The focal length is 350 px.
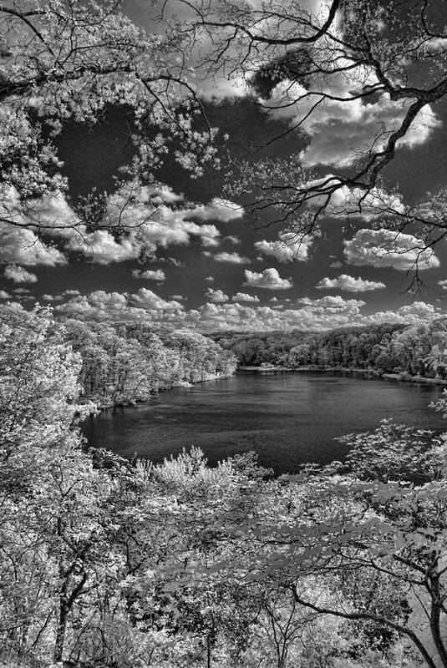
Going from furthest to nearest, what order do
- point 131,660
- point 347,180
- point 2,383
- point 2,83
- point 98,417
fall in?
point 98,417, point 2,383, point 131,660, point 347,180, point 2,83

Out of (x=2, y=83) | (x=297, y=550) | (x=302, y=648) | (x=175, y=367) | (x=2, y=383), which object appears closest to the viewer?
(x=2, y=83)

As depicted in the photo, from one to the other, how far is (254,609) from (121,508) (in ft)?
10.7

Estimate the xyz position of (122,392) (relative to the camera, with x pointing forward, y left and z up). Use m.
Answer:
(41.81, 11.94, -6.96)

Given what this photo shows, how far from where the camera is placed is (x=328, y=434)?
1081 inches

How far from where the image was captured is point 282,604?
24.2 ft

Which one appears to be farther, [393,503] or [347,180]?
[393,503]

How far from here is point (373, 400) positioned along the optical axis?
43062mm

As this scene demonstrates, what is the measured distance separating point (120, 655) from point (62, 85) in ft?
24.7

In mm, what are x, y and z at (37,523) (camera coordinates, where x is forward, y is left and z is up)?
(6242, 3286, -3352)

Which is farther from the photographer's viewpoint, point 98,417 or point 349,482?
point 98,417

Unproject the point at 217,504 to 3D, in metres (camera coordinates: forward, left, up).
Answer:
(7.10, 0.12, -3.43)

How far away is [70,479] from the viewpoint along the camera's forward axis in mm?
7863

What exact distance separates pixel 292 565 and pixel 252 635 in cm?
441

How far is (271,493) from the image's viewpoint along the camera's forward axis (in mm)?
8445

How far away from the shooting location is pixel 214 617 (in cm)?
661

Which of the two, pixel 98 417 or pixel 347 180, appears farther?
pixel 98 417

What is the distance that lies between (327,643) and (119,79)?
9.95m

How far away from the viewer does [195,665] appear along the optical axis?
20.4 feet

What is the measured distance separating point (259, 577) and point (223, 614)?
346cm

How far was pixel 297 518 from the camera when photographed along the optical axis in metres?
5.18

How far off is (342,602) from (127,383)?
37.3 metres

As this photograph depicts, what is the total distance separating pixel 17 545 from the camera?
250 inches
